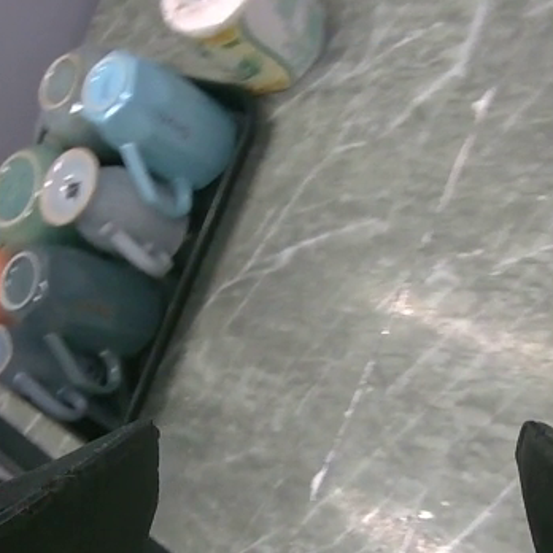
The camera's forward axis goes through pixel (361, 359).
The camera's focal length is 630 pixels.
Operator: Output the position of the handle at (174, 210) relative to the camera: x, y, z in metres, axes x forward, y right, z down.
Robot: (0.542, -0.161, -0.129)
Operator: Report x, y, z in metres for the mug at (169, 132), relative to the camera, with axes x forward, y right, z down.
Robot: (0.502, -0.154, -0.183)
